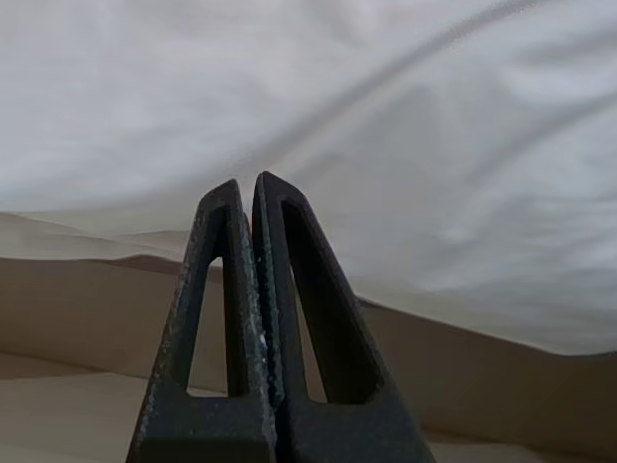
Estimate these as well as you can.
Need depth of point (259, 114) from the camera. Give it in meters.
0.449 meters.
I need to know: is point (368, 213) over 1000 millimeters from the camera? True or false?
False.
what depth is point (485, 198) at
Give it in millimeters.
506 millimeters.
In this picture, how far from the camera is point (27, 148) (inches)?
16.9 inches.
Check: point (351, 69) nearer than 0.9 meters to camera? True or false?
True.
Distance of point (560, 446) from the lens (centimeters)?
94.3 centimeters.
